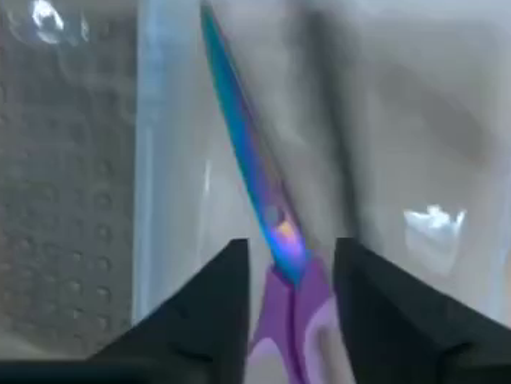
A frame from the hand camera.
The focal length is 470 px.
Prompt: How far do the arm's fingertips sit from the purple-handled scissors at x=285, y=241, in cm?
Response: 7.7

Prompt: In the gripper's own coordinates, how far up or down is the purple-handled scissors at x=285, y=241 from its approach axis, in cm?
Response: 3.0 down

